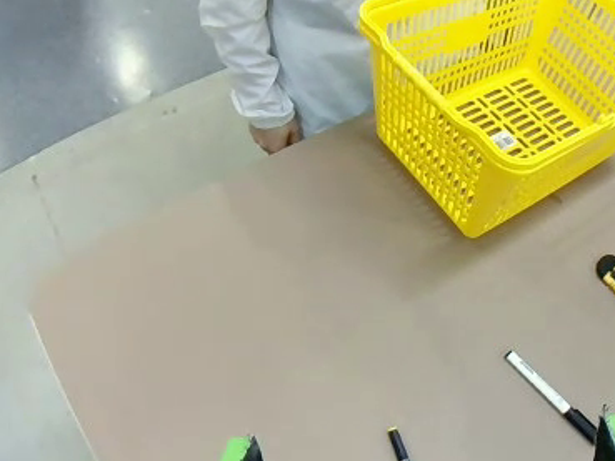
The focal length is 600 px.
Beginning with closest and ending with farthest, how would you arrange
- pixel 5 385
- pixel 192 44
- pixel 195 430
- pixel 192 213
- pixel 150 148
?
pixel 195 430, pixel 192 213, pixel 5 385, pixel 150 148, pixel 192 44

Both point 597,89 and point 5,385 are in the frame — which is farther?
point 5,385

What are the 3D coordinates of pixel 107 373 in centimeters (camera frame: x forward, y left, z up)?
(58.4, 20.7, -14.3)

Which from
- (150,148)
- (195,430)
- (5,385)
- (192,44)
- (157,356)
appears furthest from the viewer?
(192,44)

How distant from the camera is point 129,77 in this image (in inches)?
81.76

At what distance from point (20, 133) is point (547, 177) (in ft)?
6.060

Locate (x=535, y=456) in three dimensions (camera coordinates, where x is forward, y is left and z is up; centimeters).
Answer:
(54.2, -22.4, -22.7)

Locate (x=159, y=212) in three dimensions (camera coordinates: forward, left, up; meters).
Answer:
(0.690, 0.173, 0.022)

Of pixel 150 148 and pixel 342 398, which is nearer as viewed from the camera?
pixel 342 398

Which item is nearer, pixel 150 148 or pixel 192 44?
pixel 150 148

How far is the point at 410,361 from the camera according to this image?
59.7 centimetres

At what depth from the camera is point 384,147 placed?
74.8 centimetres

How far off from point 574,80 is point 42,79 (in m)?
1.925

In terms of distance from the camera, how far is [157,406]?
56.7cm

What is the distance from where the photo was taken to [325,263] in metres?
0.657

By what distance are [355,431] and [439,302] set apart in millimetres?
170

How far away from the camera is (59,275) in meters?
0.644

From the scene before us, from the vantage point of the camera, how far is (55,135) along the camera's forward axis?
1.923 m

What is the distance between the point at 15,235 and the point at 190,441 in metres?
1.406

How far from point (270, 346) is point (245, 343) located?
0.085 feet

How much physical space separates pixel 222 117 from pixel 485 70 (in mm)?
1301

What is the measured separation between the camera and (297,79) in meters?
0.843

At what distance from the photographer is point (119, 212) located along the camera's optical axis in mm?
1757
